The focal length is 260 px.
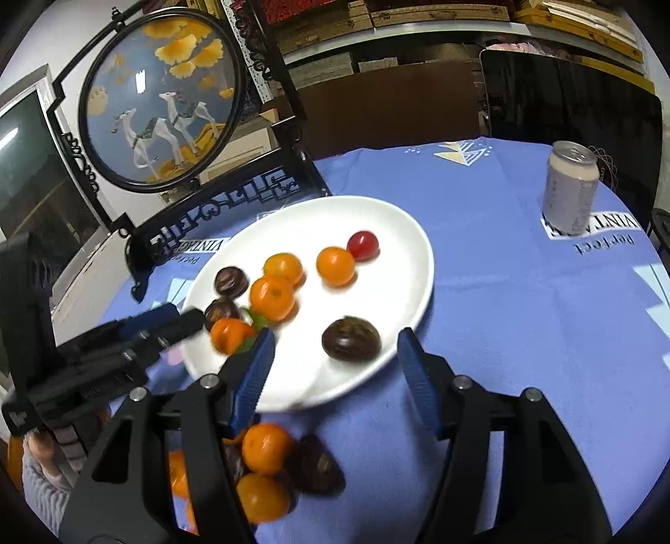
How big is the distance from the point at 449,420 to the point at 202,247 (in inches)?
17.32

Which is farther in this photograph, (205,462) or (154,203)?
(154,203)

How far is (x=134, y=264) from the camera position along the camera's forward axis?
1.178 feet

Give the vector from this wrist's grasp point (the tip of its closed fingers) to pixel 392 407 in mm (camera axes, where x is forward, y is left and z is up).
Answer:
(25, -38, -61)

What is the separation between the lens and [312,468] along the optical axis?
0.114 m

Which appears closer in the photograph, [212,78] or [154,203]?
[212,78]

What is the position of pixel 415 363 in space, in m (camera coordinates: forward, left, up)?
(0.094, -0.032, -0.039)

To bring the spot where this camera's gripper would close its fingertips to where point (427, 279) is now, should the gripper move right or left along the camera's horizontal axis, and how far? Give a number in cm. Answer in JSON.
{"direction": "right", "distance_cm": 6.6}

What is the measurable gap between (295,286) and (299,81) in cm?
104.1

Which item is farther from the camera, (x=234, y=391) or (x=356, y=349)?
(x=356, y=349)

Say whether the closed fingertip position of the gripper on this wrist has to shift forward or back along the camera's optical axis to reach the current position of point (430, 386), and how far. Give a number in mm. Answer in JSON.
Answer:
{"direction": "back", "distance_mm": 51}

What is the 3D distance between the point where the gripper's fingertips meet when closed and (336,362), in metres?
0.065

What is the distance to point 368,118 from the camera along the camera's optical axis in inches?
35.58

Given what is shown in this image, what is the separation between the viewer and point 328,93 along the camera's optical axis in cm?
88.0

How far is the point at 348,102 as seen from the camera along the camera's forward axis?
884 millimetres

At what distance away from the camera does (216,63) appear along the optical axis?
9.68 inches

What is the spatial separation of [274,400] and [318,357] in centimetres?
5.2

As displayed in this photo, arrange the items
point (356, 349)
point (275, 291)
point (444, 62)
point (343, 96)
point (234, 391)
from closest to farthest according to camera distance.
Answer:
1. point (234, 391)
2. point (356, 349)
3. point (275, 291)
4. point (444, 62)
5. point (343, 96)

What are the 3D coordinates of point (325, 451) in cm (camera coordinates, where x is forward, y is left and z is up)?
(12.9, 0.6, -11.6)

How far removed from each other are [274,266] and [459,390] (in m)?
0.203

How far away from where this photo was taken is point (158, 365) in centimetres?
23.9

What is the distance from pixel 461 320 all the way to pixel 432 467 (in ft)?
0.376

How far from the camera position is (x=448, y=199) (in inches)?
11.72

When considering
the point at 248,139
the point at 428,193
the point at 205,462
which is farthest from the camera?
the point at 248,139

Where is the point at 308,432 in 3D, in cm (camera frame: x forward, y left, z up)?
(15.6, 1.9, -12.0)

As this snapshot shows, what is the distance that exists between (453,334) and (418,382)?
10.8cm

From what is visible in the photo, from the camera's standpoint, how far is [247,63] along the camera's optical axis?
0.881ft
